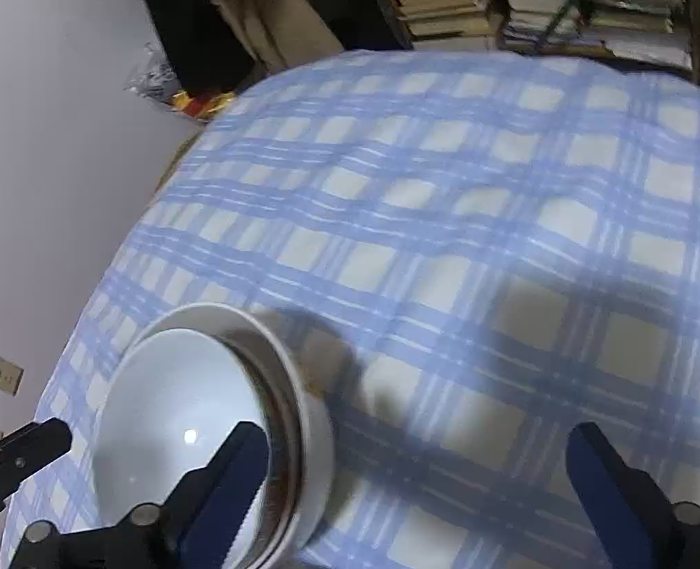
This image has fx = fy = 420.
Which is closest to the camera between point (284, 485) and point (343, 29)? Going with point (284, 485).
Which is closest to the camera between point (134, 163) and point (668, 267)? Going with point (668, 267).
Which is closest to the camera between point (518, 331) and point (226, 241)? Going with point (518, 331).
